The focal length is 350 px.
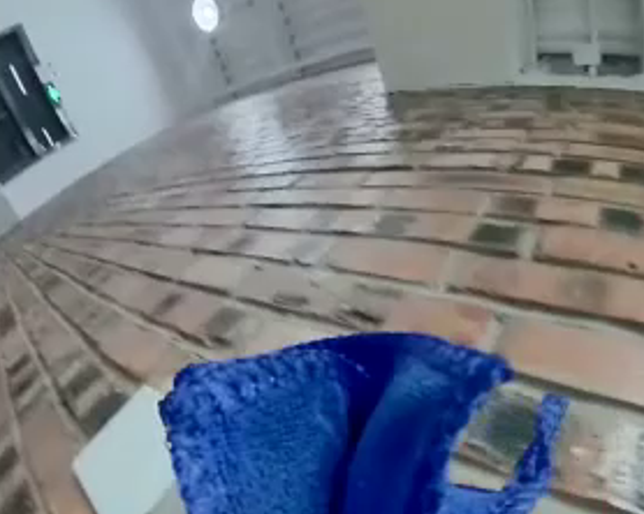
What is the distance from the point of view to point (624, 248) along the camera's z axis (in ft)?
0.745

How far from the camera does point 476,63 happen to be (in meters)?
0.877

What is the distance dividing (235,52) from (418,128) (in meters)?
4.701

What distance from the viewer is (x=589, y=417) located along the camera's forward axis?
0.134m

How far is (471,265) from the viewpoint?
0.268 metres

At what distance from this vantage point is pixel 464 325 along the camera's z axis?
217 millimetres

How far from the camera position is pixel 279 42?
4.070 metres

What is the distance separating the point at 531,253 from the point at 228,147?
3.388 ft

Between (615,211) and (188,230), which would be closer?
(615,211)

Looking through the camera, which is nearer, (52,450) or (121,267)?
(52,450)

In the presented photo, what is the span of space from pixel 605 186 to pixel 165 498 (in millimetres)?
478

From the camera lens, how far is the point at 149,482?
18.1 cm

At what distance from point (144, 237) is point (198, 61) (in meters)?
5.071

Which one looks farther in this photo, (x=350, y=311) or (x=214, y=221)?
(x=214, y=221)

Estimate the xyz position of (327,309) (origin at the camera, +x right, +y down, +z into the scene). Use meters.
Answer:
(0.004, 0.041, 0.279)

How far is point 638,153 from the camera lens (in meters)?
0.356

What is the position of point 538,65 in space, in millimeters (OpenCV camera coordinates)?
(623, -610, 927)

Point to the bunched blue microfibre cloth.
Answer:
[337, 475]
